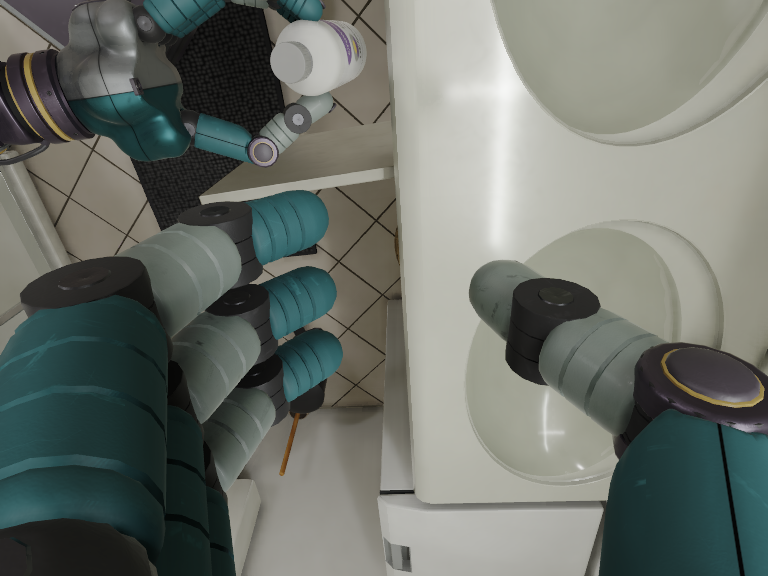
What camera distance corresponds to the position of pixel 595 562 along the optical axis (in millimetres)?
964

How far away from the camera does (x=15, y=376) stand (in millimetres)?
77

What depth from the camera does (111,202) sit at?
1509 mm

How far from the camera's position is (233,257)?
0.146m

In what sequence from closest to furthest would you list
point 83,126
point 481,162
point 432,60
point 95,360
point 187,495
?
1. point 95,360
2. point 187,495
3. point 83,126
4. point 432,60
5. point 481,162

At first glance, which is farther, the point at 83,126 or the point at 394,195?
the point at 394,195

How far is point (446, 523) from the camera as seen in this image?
918 millimetres

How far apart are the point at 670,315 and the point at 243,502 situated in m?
1.382

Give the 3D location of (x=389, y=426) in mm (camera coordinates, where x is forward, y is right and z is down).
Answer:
(1106, 14, 359)

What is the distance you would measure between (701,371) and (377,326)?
1636mm

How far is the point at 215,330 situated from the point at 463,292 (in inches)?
20.05

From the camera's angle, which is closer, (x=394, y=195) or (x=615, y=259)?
(x=615, y=259)

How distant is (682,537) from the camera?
0.082 m

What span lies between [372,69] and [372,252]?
0.603 metres

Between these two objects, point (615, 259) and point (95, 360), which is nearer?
point (95, 360)

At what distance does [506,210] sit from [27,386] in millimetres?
556

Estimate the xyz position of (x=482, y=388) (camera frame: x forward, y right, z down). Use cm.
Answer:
(82.8, 19.1, 19.5)

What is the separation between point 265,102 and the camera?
4.324ft

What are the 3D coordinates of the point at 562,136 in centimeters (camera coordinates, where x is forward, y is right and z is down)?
(52.0, 21.7, -18.4)

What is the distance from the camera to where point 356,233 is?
1542 mm

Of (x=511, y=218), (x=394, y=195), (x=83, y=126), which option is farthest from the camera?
(x=394, y=195)

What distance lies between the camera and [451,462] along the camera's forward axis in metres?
0.819
